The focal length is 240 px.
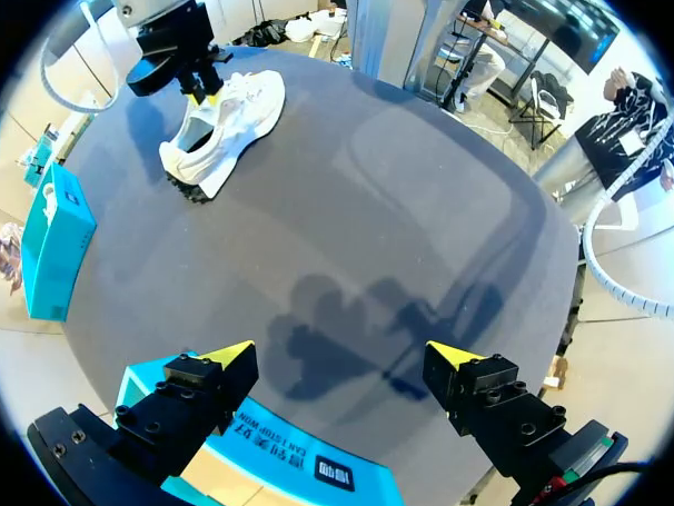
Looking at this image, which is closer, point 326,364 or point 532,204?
point 326,364

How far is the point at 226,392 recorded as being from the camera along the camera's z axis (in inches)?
2.85

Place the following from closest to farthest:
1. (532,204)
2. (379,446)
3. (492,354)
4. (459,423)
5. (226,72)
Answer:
(459,423), (379,446), (492,354), (532,204), (226,72)

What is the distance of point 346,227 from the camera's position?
1.107ft

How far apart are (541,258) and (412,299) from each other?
1.000ft

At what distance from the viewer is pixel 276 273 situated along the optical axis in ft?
1.049

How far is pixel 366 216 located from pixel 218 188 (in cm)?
24.3

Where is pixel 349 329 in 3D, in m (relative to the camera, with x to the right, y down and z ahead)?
(0.017, 0.103, 0.305)

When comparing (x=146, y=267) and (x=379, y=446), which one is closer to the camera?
(x=379, y=446)

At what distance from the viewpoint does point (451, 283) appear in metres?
0.323

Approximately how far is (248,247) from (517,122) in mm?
2420

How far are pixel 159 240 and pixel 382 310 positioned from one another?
38.5 centimetres

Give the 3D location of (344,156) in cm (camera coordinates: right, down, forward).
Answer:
(1.1, -16.0, 36.6)

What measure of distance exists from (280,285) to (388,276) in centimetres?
15.0

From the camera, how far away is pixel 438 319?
310 mm

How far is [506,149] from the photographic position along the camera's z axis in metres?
1.337

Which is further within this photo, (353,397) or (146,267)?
(146,267)

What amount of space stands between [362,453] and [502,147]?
1977 mm

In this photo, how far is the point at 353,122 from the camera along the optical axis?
38.5 cm

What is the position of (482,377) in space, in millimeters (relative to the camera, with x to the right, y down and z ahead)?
(48, 42, 60)

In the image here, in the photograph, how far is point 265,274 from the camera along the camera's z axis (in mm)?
319

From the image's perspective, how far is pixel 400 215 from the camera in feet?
1.131

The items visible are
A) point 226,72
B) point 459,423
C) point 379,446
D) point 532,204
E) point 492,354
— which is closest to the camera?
point 459,423
